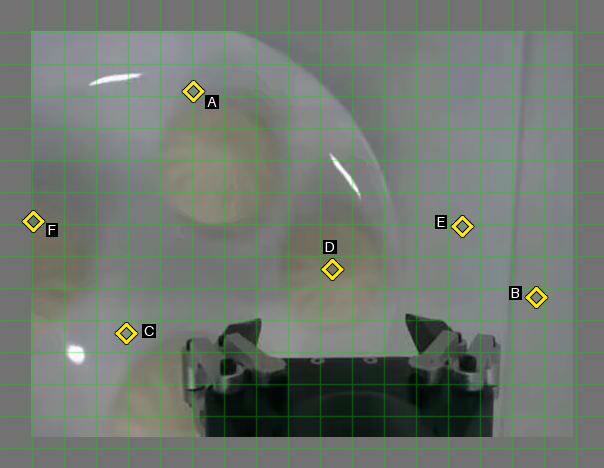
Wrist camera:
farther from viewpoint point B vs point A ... point B
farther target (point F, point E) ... point E
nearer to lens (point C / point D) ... point C
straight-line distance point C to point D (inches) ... 6
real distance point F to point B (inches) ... 18
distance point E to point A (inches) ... 11
